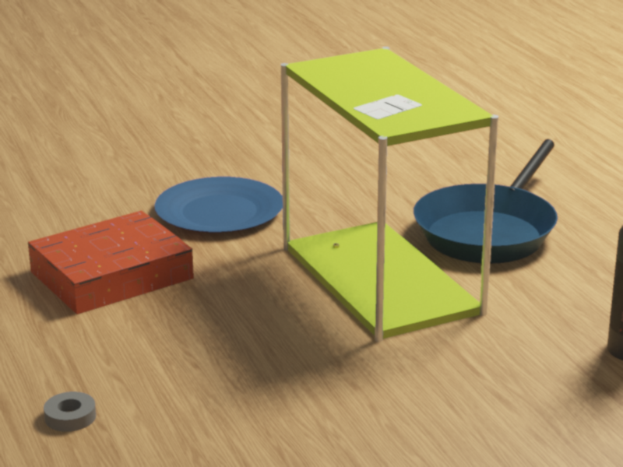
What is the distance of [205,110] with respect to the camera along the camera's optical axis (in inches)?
116.01

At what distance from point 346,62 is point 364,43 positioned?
1.081 metres

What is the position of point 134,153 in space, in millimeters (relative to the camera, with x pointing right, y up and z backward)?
(-337, 152, -2750)

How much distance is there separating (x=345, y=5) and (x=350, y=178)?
1038 mm

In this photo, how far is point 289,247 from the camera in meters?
2.380

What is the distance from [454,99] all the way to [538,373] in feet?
1.362

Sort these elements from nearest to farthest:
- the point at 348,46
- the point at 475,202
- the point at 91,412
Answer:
the point at 91,412 < the point at 475,202 < the point at 348,46

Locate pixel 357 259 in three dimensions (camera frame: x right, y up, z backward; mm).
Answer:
(73, -42, -2325)

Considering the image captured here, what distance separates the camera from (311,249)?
2358 mm

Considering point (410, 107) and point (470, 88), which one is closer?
point (410, 107)

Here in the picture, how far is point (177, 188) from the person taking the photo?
2568 mm

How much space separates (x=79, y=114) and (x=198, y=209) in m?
0.537

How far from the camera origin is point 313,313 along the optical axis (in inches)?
86.57

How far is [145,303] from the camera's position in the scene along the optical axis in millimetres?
2227

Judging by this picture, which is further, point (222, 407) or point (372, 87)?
point (372, 87)

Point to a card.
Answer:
(387,107)

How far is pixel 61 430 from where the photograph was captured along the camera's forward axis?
1916 mm

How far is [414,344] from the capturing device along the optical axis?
6.940 feet
